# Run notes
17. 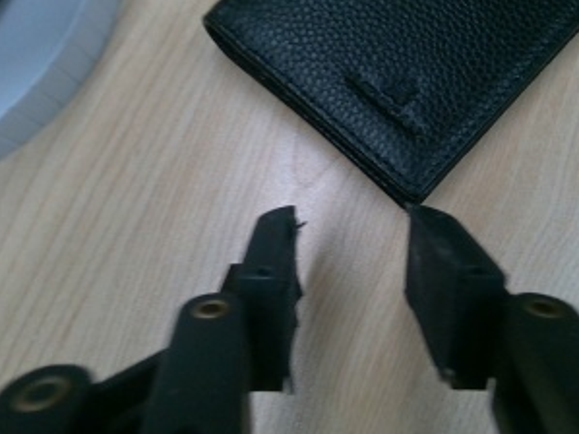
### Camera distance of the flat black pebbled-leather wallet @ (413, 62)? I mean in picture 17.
12.6cm

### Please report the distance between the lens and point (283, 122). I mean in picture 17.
14.4cm

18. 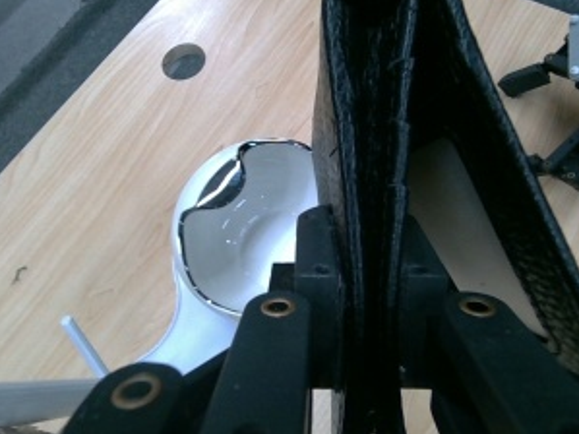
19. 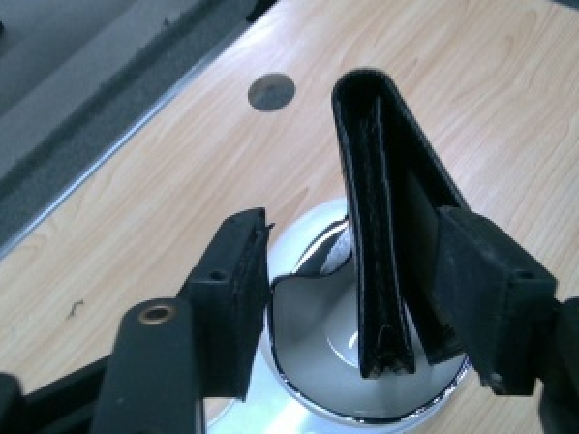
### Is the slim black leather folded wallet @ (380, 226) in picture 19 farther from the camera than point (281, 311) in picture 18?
yes

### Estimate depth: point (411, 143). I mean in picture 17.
12.2cm

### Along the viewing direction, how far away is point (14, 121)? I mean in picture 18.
122.3cm

